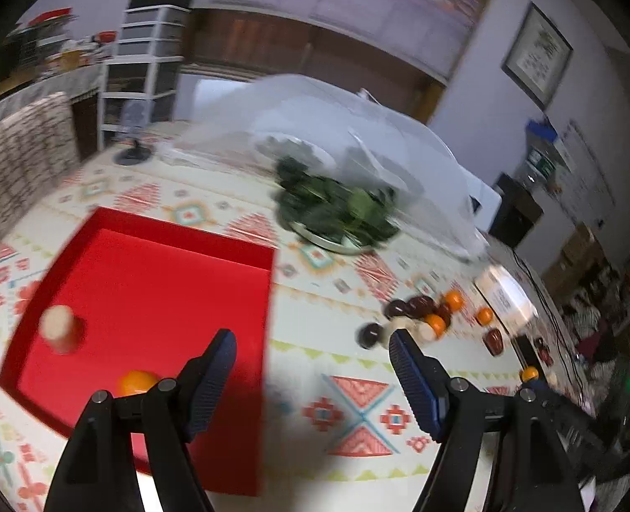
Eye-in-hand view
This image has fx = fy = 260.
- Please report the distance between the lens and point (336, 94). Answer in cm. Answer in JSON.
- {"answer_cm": 45.7}
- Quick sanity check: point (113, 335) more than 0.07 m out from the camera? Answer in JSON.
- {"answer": true}
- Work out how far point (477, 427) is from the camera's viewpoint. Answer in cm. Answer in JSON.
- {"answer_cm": 4.7}
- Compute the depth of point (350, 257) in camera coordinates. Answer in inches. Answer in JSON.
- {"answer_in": 14.6}
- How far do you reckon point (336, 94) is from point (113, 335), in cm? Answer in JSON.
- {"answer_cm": 54.6}
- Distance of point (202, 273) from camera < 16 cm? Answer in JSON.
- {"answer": false}
